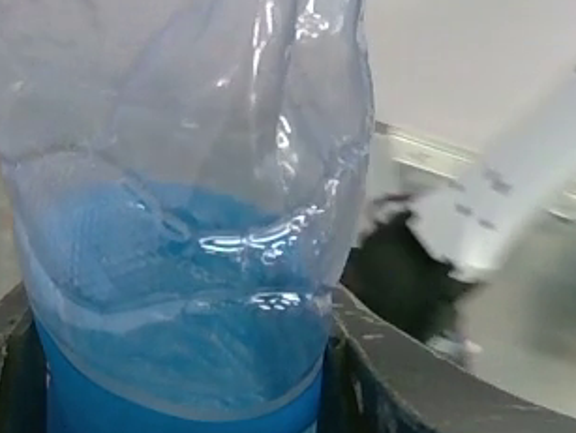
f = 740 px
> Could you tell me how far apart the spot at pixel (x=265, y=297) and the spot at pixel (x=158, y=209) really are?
17 mm
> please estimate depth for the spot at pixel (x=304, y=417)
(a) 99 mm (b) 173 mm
(a) 99 mm
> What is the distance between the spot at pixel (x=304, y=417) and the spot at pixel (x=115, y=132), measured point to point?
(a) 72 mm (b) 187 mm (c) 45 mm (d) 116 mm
(c) 45 mm
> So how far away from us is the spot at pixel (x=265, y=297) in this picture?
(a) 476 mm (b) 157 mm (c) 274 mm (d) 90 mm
(d) 90 mm
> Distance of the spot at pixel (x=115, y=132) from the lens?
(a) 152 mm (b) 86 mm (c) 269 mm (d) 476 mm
(b) 86 mm
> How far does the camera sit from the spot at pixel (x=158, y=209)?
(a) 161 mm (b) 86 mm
(b) 86 mm
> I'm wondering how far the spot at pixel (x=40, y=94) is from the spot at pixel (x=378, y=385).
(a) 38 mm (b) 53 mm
(b) 53 mm
